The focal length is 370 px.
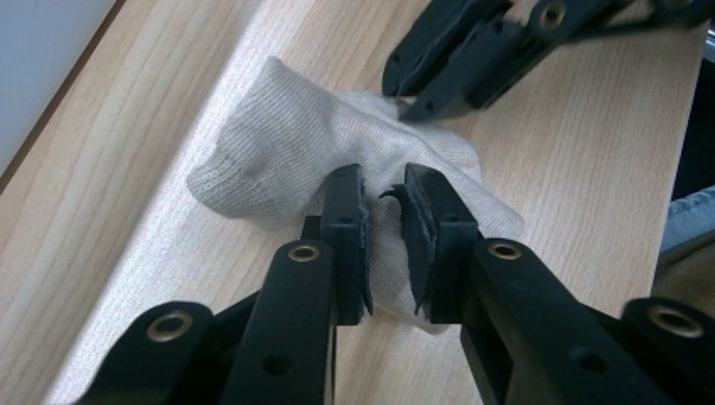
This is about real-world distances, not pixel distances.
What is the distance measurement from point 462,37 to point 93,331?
142 mm

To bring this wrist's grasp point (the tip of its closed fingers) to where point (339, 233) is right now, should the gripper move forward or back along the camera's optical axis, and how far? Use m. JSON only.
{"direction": "back", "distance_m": 0.036}

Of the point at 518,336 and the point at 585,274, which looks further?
the point at 585,274

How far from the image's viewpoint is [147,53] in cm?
13.2

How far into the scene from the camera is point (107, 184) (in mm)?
122

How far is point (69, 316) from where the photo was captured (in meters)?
0.11

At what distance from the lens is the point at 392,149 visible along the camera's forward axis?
0.09 m

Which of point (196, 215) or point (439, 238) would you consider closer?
point (439, 238)

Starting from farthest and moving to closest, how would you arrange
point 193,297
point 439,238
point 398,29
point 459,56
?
point 398,29 > point 193,297 > point 459,56 > point 439,238

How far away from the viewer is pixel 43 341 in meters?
0.11

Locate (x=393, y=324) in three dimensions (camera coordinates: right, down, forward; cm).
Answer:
(1.2, 4.1, 12.2)

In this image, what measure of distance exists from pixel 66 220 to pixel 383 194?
10.6 centimetres

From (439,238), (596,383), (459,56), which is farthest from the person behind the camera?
(459,56)

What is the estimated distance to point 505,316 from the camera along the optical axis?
0.188 feet

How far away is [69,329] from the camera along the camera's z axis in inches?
4.45

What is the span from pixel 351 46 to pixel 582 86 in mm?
94

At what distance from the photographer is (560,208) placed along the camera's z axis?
0.14 metres

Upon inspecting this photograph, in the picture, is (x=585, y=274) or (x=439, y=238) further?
(x=585, y=274)

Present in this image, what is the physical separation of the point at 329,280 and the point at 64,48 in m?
0.12

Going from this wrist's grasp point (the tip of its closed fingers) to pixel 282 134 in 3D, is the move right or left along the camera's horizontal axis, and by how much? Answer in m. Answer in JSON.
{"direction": "left", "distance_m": 0.021}

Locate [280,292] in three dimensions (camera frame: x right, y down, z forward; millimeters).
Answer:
(-13, 15, 61)

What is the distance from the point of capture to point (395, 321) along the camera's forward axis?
12.3 centimetres

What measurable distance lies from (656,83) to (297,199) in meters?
0.16

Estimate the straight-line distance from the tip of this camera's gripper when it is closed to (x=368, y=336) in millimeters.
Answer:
51

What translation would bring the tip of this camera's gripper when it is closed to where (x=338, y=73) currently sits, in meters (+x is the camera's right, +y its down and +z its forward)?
(-0.012, -0.044, 0.030)

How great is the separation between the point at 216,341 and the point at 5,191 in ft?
0.37

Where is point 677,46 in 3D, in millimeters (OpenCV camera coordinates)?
(135, -66, 153)
